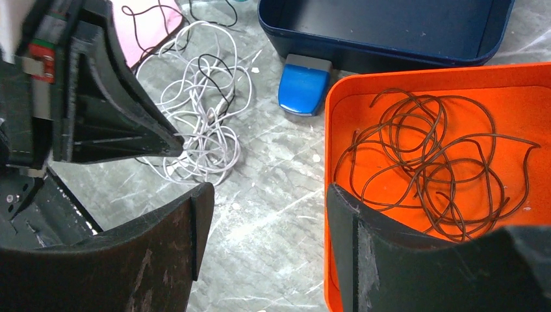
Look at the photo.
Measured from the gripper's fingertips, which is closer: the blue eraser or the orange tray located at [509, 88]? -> the blue eraser
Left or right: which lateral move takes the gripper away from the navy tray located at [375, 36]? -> left
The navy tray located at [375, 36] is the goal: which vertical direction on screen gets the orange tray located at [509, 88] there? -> up
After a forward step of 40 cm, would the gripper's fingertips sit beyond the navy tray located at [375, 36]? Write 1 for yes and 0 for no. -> 1
